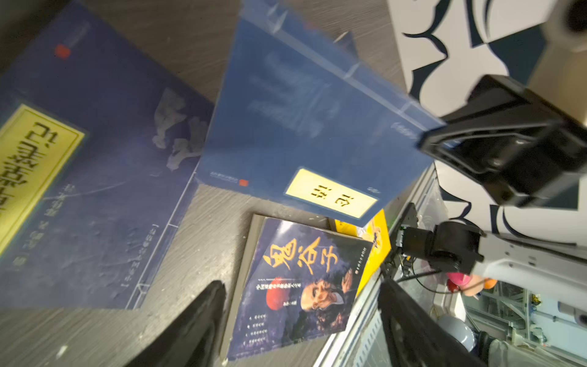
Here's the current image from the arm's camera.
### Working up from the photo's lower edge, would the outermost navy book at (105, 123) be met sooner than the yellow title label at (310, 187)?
no

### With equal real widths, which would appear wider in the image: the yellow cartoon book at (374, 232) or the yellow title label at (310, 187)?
the yellow title label

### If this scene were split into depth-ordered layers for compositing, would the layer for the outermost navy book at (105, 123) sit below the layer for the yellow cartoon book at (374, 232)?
no

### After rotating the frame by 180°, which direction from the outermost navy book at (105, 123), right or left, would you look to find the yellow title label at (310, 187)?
left

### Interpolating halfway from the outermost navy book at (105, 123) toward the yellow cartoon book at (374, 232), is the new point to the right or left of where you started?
right

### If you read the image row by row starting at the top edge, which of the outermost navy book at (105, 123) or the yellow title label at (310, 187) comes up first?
the outermost navy book

